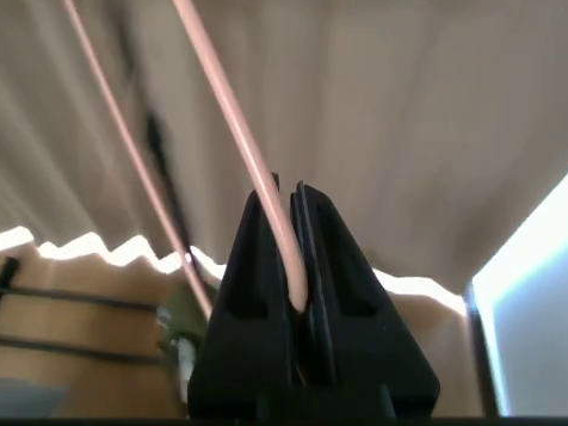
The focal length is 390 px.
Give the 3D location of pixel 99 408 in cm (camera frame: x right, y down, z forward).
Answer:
(-47.2, 50.1, 95.4)

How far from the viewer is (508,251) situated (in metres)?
0.970

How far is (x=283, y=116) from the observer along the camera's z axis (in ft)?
2.645

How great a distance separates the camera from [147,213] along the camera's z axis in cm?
106.6

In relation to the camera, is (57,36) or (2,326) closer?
(57,36)

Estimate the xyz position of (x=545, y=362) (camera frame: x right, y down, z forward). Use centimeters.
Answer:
(52.4, 29.9, 80.4)

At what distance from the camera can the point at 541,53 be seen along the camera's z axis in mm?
690

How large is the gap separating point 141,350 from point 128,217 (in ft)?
1.222

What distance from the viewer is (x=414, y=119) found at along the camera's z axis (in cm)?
83.1

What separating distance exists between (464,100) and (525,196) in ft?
0.839

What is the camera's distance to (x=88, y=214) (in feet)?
3.423

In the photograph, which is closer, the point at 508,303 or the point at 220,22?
the point at 220,22

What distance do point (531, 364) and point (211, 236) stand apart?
0.837 meters

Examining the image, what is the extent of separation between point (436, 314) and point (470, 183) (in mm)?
415

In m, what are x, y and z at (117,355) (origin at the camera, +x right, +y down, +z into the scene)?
(-0.457, 0.390, 1.030)

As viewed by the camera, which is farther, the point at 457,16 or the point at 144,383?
the point at 144,383

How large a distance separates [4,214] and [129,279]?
40.2cm

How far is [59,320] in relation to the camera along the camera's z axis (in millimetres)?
1079

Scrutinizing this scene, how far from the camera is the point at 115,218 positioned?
42.31 inches

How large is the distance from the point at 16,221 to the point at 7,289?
21.7 cm

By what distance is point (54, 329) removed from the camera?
3.486ft
